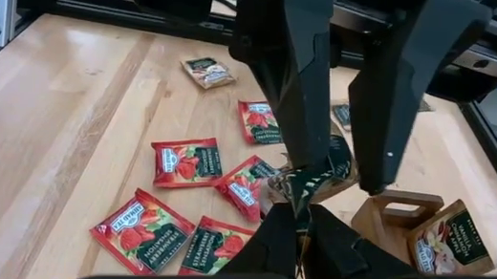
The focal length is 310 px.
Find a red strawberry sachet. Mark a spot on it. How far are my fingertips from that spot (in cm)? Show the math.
Where the fingertips would meet: at (296, 210), depth ≈ 10.9 cm
Red strawberry sachet: at (144, 232), depth ≈ 28.6 cm
Ahead = object depth - fingertip depth = 28.6 - 10.9 = 17.7 cm
Right of the fingertips ≈ -12.4 cm
Down from the fingertips ≈ 5.1 cm
Distance = sqrt(ahead^2 + right^2 + down^2) = sqrt(17.7^2 + (-12.4)^2 + 5.1^2) = 22.2 cm
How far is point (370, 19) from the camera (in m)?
0.129
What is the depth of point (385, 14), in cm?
13.0
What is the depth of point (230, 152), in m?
0.379
